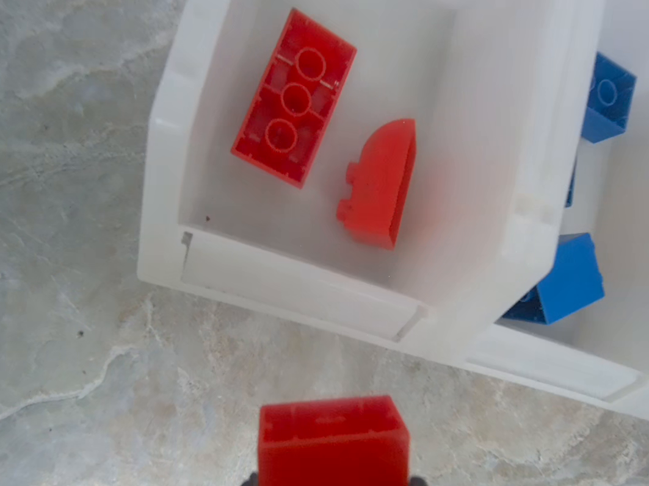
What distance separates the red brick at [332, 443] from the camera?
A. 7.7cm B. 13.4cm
A
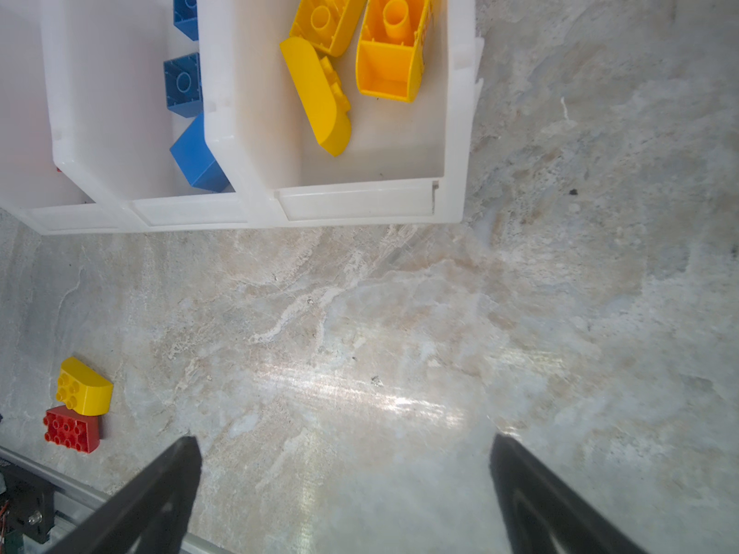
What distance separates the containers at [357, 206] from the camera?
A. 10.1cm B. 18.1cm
B
